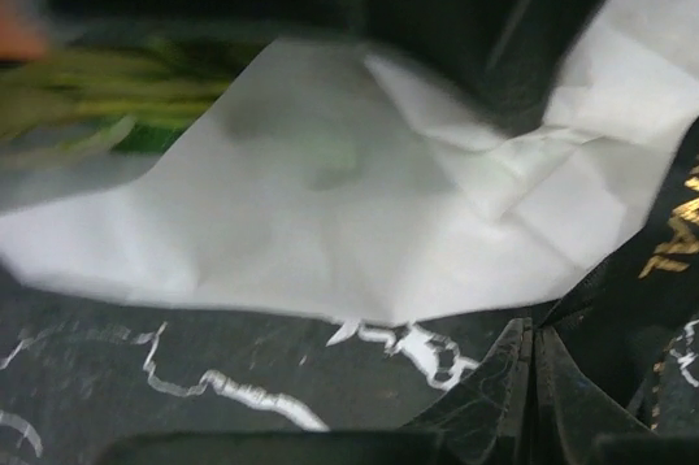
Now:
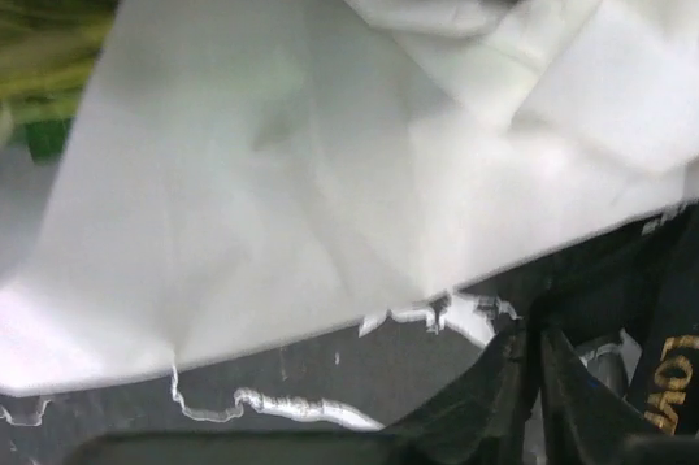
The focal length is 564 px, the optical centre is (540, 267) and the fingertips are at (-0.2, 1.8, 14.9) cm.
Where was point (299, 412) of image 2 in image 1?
[254, 400]
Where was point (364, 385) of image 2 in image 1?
[319, 387]
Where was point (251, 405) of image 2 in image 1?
[213, 386]
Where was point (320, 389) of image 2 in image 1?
[281, 383]
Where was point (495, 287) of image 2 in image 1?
[447, 328]
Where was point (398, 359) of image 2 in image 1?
[354, 371]
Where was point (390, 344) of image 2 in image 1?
[351, 357]
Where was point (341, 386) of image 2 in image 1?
[299, 384]
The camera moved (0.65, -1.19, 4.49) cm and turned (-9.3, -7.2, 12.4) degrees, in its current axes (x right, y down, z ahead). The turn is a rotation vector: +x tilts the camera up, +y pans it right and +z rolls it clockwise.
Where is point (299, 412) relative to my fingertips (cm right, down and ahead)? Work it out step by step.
In image 1: (254, 400)
Lens distortion: small
Corrected for the turn = (254, 400) rotated by (9.3, 7.2, -12.4) degrees = (367, 349)
Shift in x = 367 − 299 = 68 px
Pixels from centre = 367 − 540 = -173 px
Depth = (focal length × move right − pixels from centre × move ahead) / shift = (564 × 0.65 − (-173) × 4.49) / 68 = (366.6 − (-776.77)) / 68 = 1143.37 / 68 = 16.8 cm
Right of the camera = (x − centre x) × depth / focal length = (299 − 540) × 16.8 / 564 = -7.2 cm
Down from the camera = (y − centre y) × depth / focal length = (412 − 267) × 16.8 / 564 = 4.3 cm
From the fingertips = (right, down, depth) − fingertips = (-7.2, 4.3, 16.8) − (-0.2, 1.8, 14.9) = (-7.0, 2.5, 1.9) cm
Would closing now pinch that exact spot? no
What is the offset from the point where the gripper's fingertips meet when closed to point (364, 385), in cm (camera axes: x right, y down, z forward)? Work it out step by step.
In image 1: (319, 387)
Lens distortion: small
Corrected for the turn = (319, 387) rotated by (9.3, 7.2, -12.4) degrees = (421, 326)
Shift in y = 326 − 385 = -59 px
Pixels from centre = 326 − 267 = 59 px
Depth = (focal length × move down − pixels from centre × move ahead) / shift = (564 × (-1.19) − 59 × 4.49) / (-59) = (-671.16 − 264.91) / (-59) = -936.07 / (-59) = 15.9 cm
Right of the camera = (x − centre x) × depth / focal length = (364 − 540) × 15.9 / 564 = -5.0 cm
Down from the camera = (y − centre y) × depth / focal length = (385 − 267) × 15.9 / 564 = 3.3 cm
From the fingertips = (right, down, depth) − fingertips = (-5.0, 3.3, 15.9) − (-0.2, 1.8, 14.9) = (-4.8, 1.5, 1.0) cm
Would closing now pinch that exact spot? maybe
